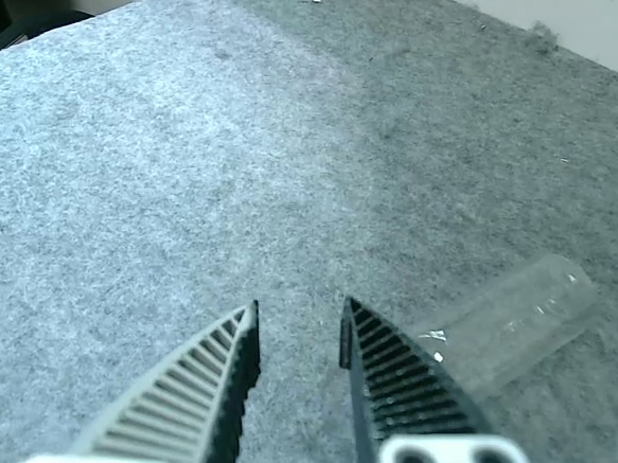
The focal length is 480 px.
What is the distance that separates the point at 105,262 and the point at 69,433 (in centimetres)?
8.8

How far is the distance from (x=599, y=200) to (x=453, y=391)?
0.263m

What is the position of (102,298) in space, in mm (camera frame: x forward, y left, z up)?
(244, 105, -34)

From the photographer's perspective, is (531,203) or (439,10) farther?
(439,10)

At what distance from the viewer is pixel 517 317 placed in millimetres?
245

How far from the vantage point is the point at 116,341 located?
0.229 metres

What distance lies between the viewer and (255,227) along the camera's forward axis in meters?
0.276

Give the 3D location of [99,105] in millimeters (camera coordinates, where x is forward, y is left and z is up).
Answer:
(339, 147, 89)

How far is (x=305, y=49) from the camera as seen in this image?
39.6cm

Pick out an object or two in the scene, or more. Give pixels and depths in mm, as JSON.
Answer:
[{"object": "uncapped bottle", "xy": [510, 324], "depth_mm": 243}]

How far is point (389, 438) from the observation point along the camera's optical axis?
0.273 ft

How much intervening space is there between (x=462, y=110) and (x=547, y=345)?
18.7 centimetres

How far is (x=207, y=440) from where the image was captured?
0.083 m

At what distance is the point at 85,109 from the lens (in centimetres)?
33.5

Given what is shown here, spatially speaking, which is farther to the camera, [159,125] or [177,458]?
[159,125]

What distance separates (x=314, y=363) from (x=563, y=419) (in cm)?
11.5

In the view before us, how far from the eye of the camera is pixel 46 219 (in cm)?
27.3

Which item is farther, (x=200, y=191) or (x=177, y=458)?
(x=200, y=191)
